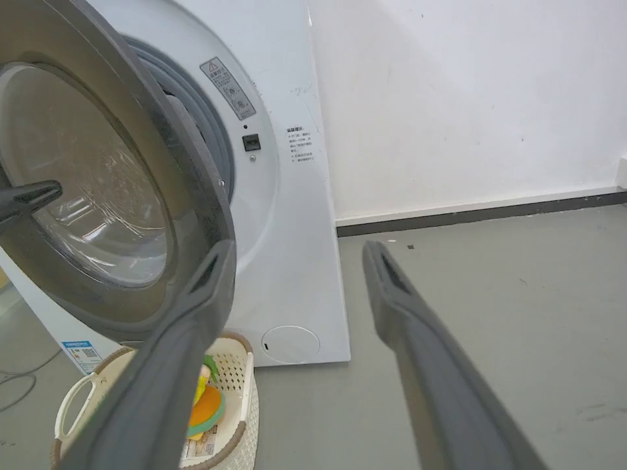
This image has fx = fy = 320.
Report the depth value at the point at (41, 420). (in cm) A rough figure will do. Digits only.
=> 64
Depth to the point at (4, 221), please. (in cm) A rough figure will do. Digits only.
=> 20
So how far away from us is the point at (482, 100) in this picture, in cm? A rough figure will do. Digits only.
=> 86
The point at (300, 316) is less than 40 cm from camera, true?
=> No.
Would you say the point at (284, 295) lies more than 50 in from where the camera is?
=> No.
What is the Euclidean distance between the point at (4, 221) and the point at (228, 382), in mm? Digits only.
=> 504
